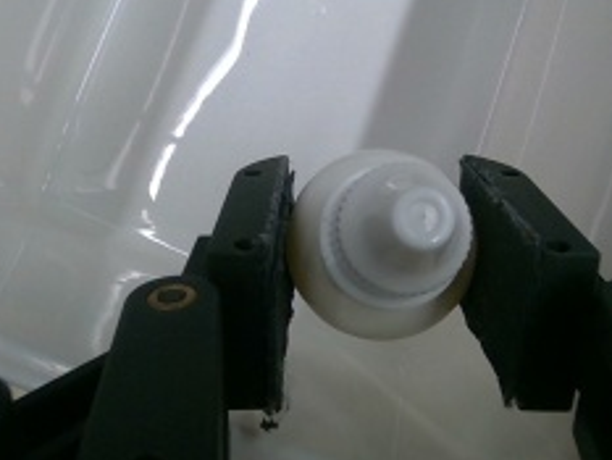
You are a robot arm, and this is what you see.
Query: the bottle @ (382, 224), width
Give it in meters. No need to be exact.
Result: 0.03 meters
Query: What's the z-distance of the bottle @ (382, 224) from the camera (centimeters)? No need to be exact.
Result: 8 centimeters
